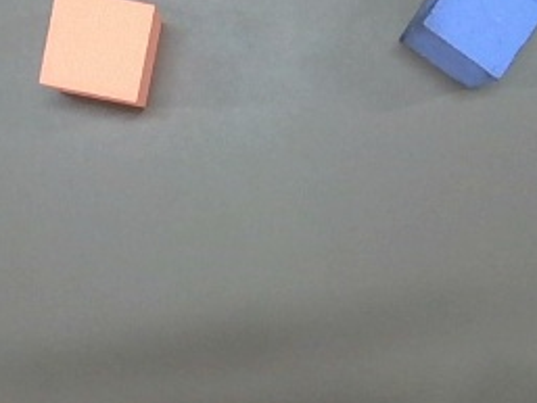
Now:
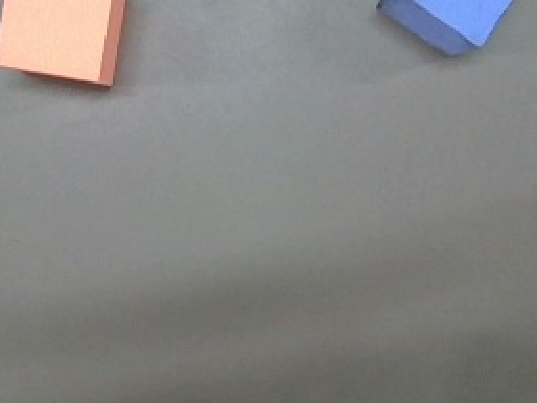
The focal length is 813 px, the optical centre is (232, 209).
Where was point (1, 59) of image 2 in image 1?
[44, 79]
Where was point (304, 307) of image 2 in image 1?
[323, 325]
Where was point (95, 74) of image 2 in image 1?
[132, 96]
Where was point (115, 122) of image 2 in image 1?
[148, 142]
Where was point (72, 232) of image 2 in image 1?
[102, 247]
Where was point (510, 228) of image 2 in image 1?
[524, 254]
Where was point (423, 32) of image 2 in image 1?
[443, 64]
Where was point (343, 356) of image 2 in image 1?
[360, 373]
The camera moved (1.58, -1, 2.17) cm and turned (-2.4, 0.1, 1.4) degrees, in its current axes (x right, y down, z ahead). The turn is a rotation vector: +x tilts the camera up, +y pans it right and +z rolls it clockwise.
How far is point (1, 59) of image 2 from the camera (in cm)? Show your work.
In image 1: (44, 79)
Lens distortion: small
Corrected for the turn = (44, 79) rotated by (2.4, -0.1, -1.4) degrees = (38, 48)
Shift in x = 38 - 1 = 37 px
Pixels from centre = 38 - 232 = -194 px
Depth = (focal length · move right - pixels from centre · move ahead) / shift = (813 · 1.58 - (-194) · 2.17) / 37 = (1284.54 - (-420.98)) / 37 = 1705.52 / 37 = 46.1 cm
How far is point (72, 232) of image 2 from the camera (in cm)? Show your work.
In image 1: (102, 247)
Lens distortion: small
Corrected for the turn = (102, 247) rotated by (2.4, -0.1, -1.4) degrees = (101, 216)
Shift in x = 101 - 72 = 29 px
Pixels from centre = 101 - 232 = -131 px
Depth = (focal length · move right - pixels from centre · move ahead) / shift = (813 · 1.58 - (-131) · 2.17) / 29 = (1284.54 - (-284.27)) / 29 = 1568.81 / 29 = 54.1 cm
